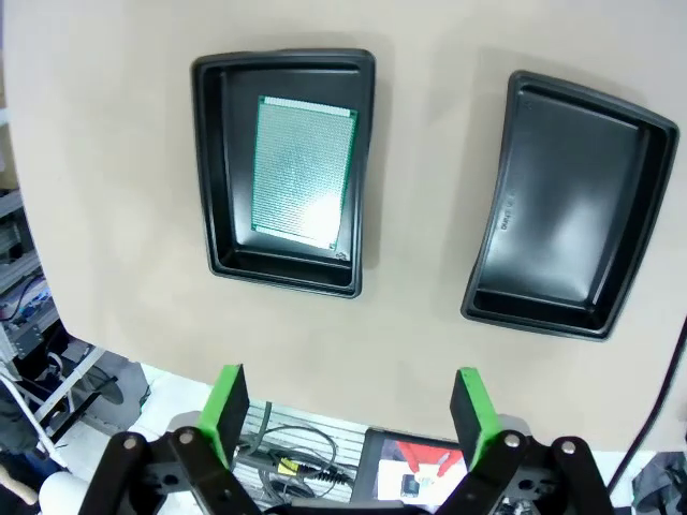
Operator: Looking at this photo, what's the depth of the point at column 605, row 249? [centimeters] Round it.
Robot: 27 cm
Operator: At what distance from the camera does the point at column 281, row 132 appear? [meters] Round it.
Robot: 0.29 m
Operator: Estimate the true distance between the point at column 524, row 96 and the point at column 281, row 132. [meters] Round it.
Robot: 0.19 m
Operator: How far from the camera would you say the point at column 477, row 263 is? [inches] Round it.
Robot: 11 in
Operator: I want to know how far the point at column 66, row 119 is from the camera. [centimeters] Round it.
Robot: 33 cm
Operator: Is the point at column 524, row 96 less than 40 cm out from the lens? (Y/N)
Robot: Y
